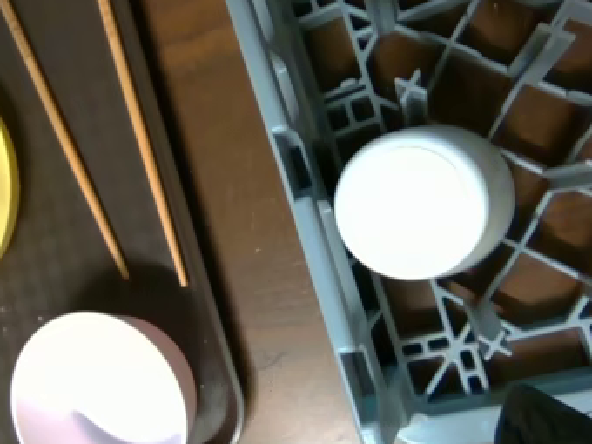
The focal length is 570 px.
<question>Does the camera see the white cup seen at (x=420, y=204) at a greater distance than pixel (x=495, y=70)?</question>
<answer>Nope</answer>
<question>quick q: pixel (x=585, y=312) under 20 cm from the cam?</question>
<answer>Nope</answer>
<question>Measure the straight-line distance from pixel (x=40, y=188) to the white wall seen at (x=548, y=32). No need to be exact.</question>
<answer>I don't see a white wall.</answer>
